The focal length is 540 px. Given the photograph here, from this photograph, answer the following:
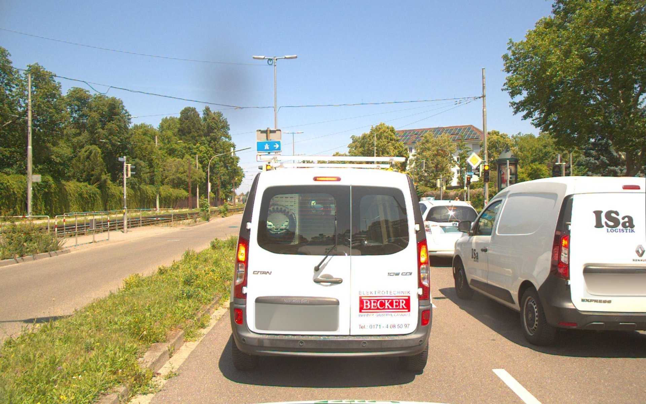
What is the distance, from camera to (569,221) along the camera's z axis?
5.38 metres

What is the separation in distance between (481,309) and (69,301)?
6.14 metres

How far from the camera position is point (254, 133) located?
2637cm

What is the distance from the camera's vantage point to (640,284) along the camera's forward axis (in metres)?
5.37

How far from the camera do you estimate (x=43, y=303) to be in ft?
27.3

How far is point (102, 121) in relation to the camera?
67.1 metres

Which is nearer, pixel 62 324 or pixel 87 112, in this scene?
pixel 62 324

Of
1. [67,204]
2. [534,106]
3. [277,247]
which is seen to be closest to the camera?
[277,247]

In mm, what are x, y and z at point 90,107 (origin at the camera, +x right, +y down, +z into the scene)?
(-28845, -10575, 65795)

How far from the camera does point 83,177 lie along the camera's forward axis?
54617mm

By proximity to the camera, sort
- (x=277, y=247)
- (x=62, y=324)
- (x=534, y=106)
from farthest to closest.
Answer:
(x=534, y=106) > (x=62, y=324) > (x=277, y=247)

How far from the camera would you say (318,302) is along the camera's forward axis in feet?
14.4

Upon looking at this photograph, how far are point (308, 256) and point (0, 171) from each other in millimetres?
44448

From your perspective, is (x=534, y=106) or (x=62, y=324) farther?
(x=534, y=106)

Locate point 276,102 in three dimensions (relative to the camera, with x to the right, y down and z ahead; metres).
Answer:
(-2.74, -4.81, 28.55)

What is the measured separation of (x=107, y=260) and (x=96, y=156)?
44.5 metres

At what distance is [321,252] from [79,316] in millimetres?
3588

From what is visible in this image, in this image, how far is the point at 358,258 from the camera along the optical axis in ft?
14.4

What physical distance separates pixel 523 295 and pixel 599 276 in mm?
1064

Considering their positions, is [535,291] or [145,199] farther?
[145,199]

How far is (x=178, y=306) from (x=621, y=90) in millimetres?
37590

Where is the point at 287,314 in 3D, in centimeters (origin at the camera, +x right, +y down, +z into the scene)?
(-32, 87, 425)

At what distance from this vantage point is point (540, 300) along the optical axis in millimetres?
5868
